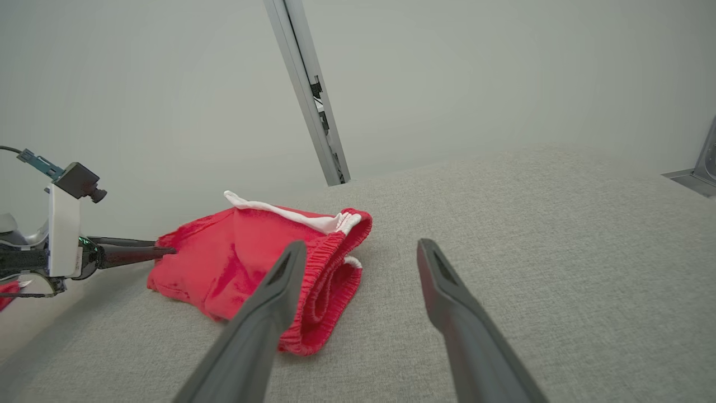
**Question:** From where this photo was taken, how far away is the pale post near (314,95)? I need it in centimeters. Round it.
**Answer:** approx. 65 centimeters

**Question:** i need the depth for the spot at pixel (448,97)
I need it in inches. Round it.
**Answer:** approx. 25 inches

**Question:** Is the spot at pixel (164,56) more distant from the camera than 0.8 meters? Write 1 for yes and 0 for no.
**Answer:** 0

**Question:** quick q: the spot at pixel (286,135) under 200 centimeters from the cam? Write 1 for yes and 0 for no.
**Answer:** 1

